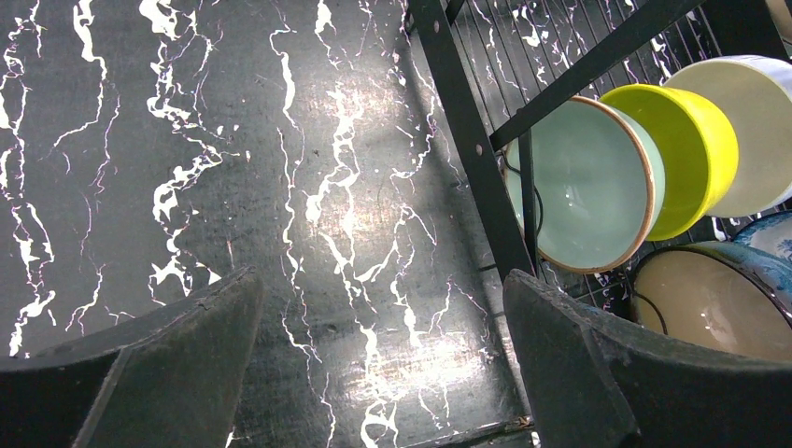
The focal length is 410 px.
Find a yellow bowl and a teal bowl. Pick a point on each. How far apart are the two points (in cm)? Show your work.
Yellow bowl: at (685, 123), depth ≈ 24.4 cm
Teal bowl: at (598, 162), depth ≈ 26.6 cm
Difference across the image ≈ 4.8 cm
Depth difference = 26.6 - 24.4 = 2.2 cm
Distance = sqrt(difference across the image^2 + depth difference^2) = sqrt(4.8^2 + 2.2^2) = 5.3 cm
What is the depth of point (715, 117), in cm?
24.7
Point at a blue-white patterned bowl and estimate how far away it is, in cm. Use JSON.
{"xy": [766, 233], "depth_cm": 33.3}
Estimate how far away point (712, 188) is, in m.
0.24
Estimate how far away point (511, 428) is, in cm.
31.0
